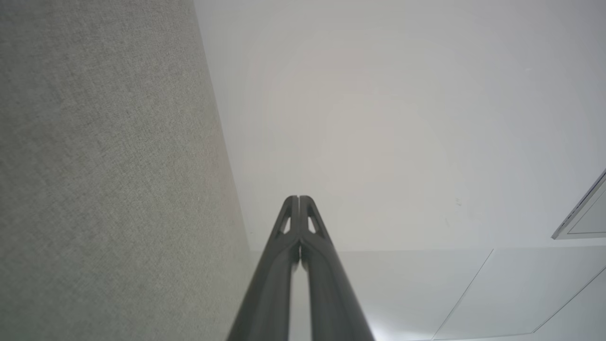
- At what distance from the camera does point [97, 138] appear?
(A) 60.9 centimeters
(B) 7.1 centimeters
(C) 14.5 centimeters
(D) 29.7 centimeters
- (C) 14.5 centimeters
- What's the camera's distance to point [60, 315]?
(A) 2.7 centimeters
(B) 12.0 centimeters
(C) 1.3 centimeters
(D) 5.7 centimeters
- (B) 12.0 centimeters
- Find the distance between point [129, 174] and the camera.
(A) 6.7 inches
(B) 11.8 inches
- (A) 6.7 inches
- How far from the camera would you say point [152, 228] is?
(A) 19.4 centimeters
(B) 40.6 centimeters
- (A) 19.4 centimeters
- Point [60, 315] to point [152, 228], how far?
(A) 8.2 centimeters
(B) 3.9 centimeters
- (A) 8.2 centimeters
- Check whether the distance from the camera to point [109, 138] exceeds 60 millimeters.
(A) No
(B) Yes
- (B) Yes
